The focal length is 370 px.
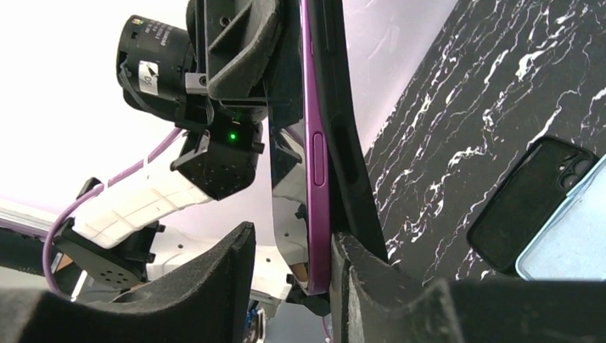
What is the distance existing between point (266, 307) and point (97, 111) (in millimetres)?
577

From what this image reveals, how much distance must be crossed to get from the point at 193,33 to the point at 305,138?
18.5 centimetres

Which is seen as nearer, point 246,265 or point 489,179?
point 246,265

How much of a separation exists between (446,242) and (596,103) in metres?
0.226

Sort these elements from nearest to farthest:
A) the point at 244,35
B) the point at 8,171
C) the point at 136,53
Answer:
the point at 244,35
the point at 136,53
the point at 8,171

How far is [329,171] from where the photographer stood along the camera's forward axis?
0.390ft

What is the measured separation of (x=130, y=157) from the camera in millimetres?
720

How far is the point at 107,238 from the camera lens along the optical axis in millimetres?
426

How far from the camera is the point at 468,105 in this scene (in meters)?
0.548

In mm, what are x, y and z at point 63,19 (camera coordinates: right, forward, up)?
(-393, 614, 249)

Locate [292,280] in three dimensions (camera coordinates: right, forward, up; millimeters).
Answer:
(-15, 502, -151)

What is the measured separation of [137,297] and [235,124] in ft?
0.845

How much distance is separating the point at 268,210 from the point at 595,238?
605 millimetres

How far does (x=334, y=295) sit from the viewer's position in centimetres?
11.5

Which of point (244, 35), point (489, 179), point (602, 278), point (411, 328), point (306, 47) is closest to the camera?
point (411, 328)

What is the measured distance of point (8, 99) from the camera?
64.6 centimetres

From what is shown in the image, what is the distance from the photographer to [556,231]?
35.0 centimetres

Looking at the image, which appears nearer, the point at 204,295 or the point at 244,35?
the point at 204,295

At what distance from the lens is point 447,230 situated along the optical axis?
0.485 metres

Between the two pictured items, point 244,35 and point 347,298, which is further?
point 244,35

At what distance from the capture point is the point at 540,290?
34mm

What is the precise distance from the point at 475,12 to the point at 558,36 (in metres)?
0.204

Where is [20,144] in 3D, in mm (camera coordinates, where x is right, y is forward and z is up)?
(-517, 677, 48)
